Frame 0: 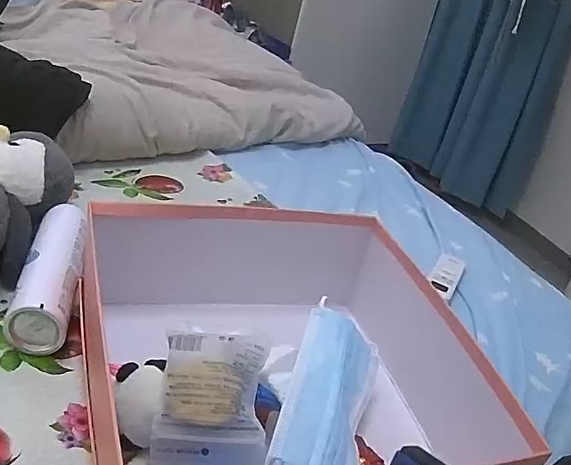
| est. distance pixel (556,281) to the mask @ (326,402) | 206 cm. |
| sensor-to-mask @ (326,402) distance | 48 cm. |
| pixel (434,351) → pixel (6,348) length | 40 cm. |
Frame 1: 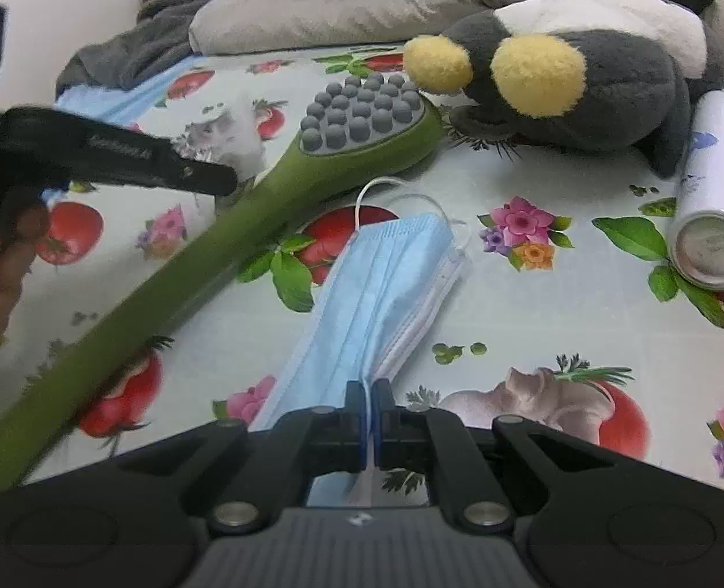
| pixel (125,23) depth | 126 cm. |
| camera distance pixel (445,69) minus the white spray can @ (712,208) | 9 cm. |
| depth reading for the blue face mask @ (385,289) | 19 cm. |
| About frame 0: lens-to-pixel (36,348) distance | 53 cm. |
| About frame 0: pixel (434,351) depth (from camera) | 56 cm. |
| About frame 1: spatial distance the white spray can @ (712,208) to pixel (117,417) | 35 cm. |
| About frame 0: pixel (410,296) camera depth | 60 cm. |
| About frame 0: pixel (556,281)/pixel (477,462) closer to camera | Pixel (477,462). |
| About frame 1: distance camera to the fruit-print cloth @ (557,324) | 21 cm. |
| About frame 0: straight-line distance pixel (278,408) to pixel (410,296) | 19 cm. |
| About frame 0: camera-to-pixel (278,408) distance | 48 cm. |
